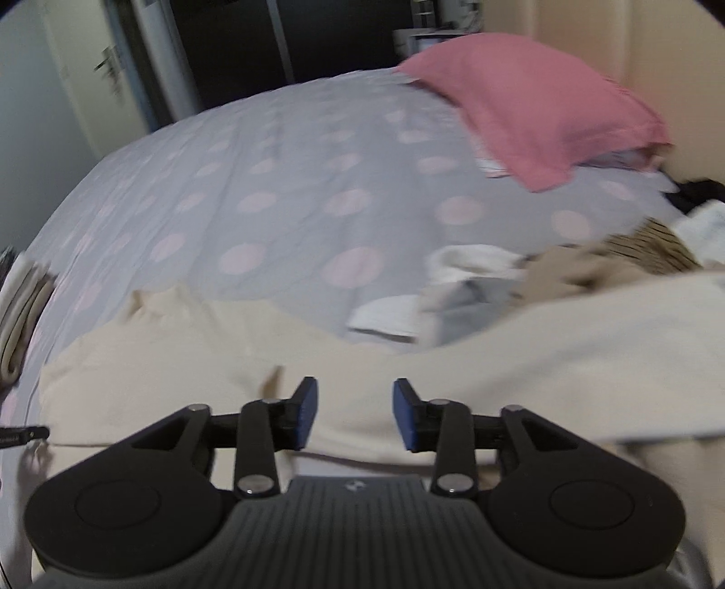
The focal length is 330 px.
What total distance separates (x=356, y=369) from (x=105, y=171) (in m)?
1.420

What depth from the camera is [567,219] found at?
1.434 ft

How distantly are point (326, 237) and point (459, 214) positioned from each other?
19.8 centimetres

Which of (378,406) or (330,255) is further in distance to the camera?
(330,255)

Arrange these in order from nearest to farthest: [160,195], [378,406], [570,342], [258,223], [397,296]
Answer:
[570,342]
[378,406]
[397,296]
[258,223]
[160,195]

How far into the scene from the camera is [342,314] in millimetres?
381

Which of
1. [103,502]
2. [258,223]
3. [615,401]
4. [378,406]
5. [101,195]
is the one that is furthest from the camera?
[101,195]

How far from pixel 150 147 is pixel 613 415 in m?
1.505

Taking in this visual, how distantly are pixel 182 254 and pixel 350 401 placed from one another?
395 mm

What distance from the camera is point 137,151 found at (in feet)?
3.547

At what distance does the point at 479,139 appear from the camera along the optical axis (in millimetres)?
617

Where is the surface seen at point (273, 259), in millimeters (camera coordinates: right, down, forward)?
(-123, -60, 461)

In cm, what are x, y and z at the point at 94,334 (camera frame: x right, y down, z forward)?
(-40.7, 4.9, 39.6)

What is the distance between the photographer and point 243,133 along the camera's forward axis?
2.844ft

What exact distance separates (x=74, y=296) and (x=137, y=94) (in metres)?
2.043

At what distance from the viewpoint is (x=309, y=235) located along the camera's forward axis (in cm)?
48.5

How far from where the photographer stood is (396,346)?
34.1 centimetres

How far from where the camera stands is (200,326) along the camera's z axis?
15.56 inches

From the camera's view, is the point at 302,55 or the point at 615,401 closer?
the point at 615,401

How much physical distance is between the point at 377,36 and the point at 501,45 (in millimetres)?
1655

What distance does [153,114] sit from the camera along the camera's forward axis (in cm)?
183.8

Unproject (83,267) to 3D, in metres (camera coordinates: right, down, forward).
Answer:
(-0.615, -0.077, 0.557)

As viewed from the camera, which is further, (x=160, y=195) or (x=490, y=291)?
(x=160, y=195)
